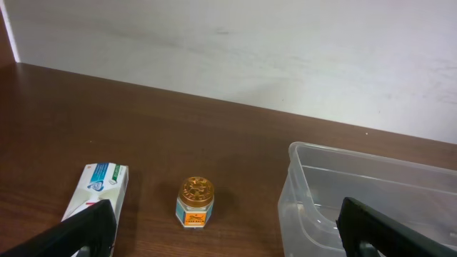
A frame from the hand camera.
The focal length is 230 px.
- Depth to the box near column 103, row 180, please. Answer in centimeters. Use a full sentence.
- The camera is separated from the box near column 103, row 180 by 27.3 centimeters.
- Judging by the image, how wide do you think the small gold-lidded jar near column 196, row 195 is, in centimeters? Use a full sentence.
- The span of the small gold-lidded jar near column 196, row 195 from edge to edge is 4.0 centimeters.
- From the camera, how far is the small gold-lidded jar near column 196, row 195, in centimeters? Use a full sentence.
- The depth of the small gold-lidded jar near column 196, row 195 is 25.6 centimeters.
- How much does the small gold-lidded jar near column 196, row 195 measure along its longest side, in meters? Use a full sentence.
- Lengthwise, the small gold-lidded jar near column 196, row 195 comes in at around 0.059 meters.
